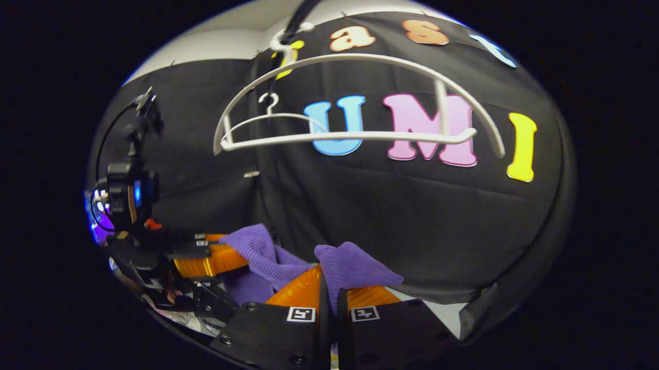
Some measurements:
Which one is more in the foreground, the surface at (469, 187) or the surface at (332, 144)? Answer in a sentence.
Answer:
Weighing the surface at (469, 187) against the surface at (332, 144) for camera distance, the nearer is the surface at (469, 187).
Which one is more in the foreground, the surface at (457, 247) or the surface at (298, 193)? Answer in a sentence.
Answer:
Weighing the surface at (457, 247) against the surface at (298, 193) for camera distance, the nearer is the surface at (457, 247).
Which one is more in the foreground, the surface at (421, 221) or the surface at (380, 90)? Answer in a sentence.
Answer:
Weighing the surface at (421, 221) against the surface at (380, 90) for camera distance, the nearer is the surface at (380, 90).
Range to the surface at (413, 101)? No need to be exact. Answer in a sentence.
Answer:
Along the camera's viewing axis, the surface at (413, 101) is 431mm out.
